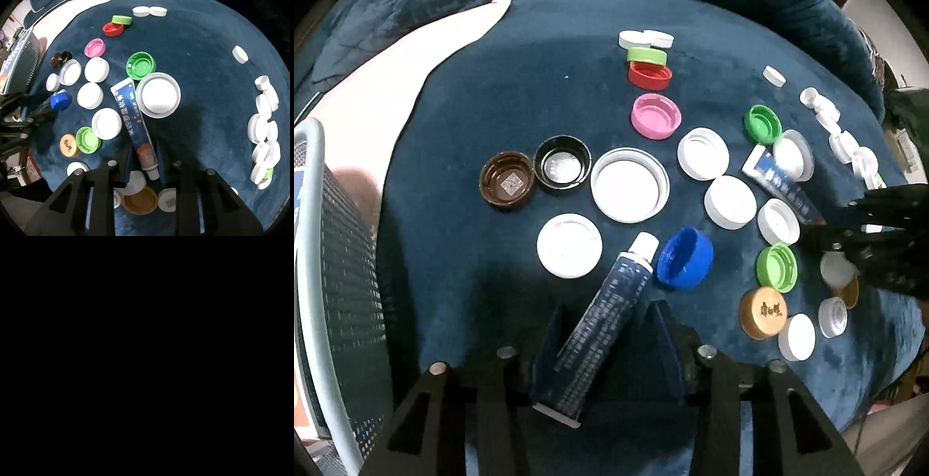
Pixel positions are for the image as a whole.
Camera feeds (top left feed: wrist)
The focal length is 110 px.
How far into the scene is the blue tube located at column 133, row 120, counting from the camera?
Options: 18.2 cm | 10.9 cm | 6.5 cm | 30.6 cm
10.9 cm
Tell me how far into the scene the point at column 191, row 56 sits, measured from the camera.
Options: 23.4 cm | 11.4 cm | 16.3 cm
11.4 cm
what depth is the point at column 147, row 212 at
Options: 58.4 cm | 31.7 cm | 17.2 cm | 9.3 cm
9.3 cm
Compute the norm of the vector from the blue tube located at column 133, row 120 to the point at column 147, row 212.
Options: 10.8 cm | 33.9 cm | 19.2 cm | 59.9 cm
10.8 cm
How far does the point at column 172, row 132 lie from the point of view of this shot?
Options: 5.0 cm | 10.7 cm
10.7 cm
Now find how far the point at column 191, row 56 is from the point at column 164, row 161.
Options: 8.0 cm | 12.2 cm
12.2 cm
